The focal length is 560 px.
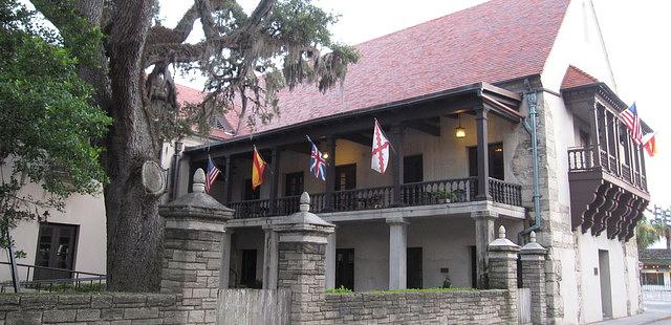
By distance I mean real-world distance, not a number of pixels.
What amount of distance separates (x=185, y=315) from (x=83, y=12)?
250 inches

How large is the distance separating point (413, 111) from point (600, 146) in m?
5.75

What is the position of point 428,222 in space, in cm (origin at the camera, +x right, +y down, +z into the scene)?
(303, 197, 1841)

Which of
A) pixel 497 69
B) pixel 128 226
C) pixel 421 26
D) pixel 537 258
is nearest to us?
pixel 128 226

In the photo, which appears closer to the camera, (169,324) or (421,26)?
(169,324)

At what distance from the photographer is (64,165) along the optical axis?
29.4 ft

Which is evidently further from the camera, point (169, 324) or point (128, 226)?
point (128, 226)

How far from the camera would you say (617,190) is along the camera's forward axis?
58.8 feet

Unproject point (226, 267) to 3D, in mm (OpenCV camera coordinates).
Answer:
(-4350, 4224, 22625)

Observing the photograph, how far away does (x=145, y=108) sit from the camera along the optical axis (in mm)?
10453

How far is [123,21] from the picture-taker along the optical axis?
9773mm

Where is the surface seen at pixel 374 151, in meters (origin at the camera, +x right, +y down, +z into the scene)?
(1.08, -0.30, 15.51)

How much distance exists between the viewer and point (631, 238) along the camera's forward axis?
74.6ft

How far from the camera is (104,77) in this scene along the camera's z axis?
10.3 m

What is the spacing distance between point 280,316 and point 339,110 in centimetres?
1476

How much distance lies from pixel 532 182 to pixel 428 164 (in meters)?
3.67

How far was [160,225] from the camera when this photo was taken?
960 cm

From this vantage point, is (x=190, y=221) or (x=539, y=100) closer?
(x=190, y=221)

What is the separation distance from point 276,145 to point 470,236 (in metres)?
7.60

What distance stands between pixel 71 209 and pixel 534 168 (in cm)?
1554

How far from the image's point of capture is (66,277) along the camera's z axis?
1975 cm

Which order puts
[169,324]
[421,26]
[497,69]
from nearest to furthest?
[169,324] < [497,69] < [421,26]

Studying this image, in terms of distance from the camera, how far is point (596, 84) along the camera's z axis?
1691cm
